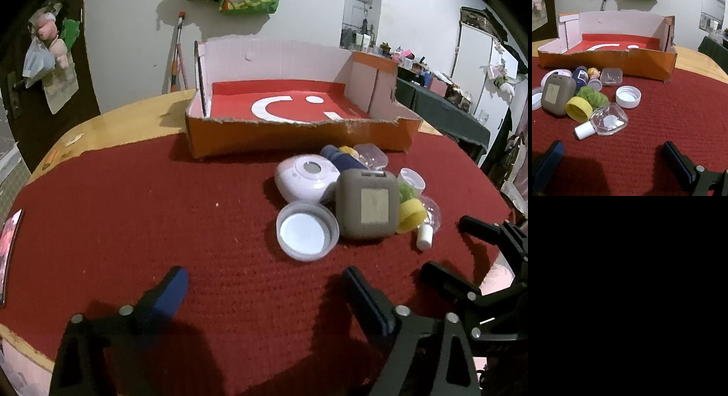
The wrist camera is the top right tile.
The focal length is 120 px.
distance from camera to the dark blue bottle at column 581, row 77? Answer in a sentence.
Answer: The dark blue bottle at column 581, row 77 sits 15.8 cm from the camera.
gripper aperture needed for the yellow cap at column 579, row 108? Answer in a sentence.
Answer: The estimated width of the yellow cap at column 579, row 108 is 2.7 cm.
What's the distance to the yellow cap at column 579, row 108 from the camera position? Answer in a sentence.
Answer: Measured from the camera, the yellow cap at column 579, row 108 is 12.3 cm away.
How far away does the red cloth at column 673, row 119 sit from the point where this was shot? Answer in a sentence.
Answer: The red cloth at column 673, row 119 lies at roughly 13.8 cm from the camera.
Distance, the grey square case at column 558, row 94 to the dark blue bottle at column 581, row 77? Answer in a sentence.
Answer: The actual distance between the grey square case at column 558, row 94 and the dark blue bottle at column 581, row 77 is close to 4.4 cm.
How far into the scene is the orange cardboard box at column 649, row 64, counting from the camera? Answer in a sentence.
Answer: In camera coordinates, the orange cardboard box at column 649, row 64 has a depth of 17.1 cm.
